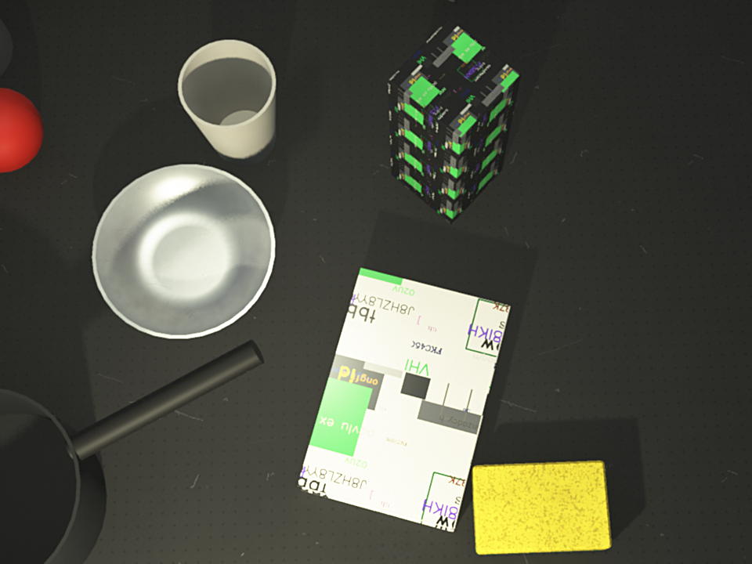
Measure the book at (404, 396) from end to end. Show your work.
True span ≈ 20.0 cm
Edge pixels: (375, 510), (433, 287)
Span in the image = √((433 − 375)² + (510 − 287)²) = 230 px
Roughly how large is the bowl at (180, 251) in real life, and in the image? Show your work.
True span ≈ 16.3 cm
Edge pixels: (92, 251), (274, 251)
Span in the image = 274 − 92 = 182 px
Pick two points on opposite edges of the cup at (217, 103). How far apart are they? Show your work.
True span ≈ 8.2 cm
Edge pixels: (182, 103), (275, 103)
Span in the image = 275 − 182 = 93 px
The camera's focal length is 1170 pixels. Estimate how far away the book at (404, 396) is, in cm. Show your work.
Distance = focal length × true span / span in the image = 1170 × 20.0 / 230 = 101.7 cm
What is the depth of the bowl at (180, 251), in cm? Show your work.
Distance = focal length × true span / span in the image = 1170 × 16.3 / 182 = 104.8 cm
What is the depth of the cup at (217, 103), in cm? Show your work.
Distance = focal length × true span / span in the image = 1170 × 8.2 / 93 = 103.2 cm
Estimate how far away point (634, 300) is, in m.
1.055
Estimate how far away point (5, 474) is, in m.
1.022
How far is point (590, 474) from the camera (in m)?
0.981
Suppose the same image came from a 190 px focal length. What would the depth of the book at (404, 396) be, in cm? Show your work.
Distance = focal length × true span / span in the image = 190 × 20.0 / 230 = 16.5 cm
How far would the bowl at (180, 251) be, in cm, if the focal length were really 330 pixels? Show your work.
Distance = focal length × true span / span in the image = 330 × 16.3 / 182 = 29.6 cm
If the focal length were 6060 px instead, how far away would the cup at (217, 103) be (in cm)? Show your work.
Distance = focal length × true span / span in the image = 6060 × 8.2 / 93 = 534.3 cm
